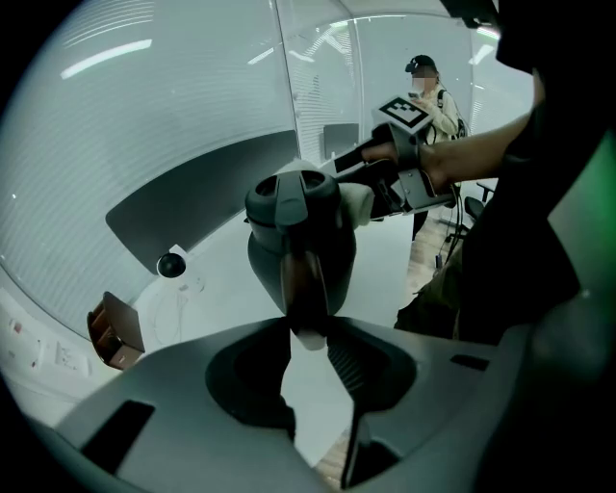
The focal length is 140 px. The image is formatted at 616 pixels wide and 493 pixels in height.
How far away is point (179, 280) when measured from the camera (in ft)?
0.853

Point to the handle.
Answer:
(305, 284)

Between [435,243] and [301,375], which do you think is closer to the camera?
[301,375]

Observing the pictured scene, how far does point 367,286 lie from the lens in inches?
11.12

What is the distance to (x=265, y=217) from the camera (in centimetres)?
12.2

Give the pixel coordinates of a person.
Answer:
(429, 97)

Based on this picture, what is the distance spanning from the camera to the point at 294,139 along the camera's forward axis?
635 mm

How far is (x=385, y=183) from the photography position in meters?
0.181

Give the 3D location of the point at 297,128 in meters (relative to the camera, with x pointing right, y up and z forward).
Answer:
(-0.053, 0.634, 0.654)

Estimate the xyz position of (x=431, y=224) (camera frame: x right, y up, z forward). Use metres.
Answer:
(1.545, 0.272, 1.484)

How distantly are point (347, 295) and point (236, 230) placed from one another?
411mm

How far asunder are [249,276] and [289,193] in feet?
0.900

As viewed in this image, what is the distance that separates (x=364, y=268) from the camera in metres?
0.315

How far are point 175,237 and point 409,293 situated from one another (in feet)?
4.585

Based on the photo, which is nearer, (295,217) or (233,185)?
(295,217)

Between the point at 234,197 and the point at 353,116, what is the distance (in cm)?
148.8

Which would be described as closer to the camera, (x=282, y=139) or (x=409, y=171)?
(x=409, y=171)

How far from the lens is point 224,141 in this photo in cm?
41.5

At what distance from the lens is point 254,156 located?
504 millimetres
